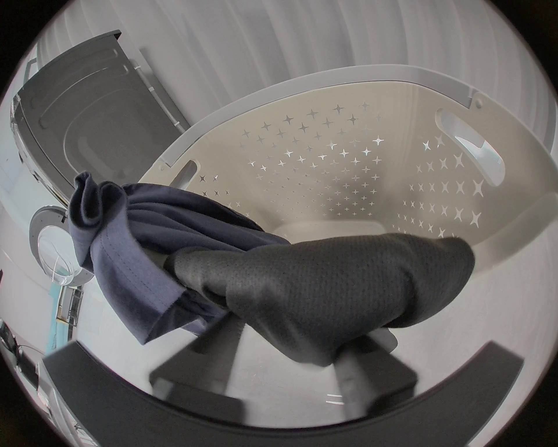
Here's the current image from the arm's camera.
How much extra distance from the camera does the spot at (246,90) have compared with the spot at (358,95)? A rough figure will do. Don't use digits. Two hundred seventy-eight millimetres
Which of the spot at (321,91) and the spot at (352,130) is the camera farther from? The spot at (352,130)
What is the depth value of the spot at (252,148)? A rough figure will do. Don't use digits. Two hundred seventy-two millimetres
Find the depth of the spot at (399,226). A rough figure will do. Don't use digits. Two hundred sixty-four millimetres
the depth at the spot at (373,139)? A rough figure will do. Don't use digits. Two hundred eight millimetres
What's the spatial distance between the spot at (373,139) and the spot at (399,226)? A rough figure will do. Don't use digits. One hundred eighty-two millimetres
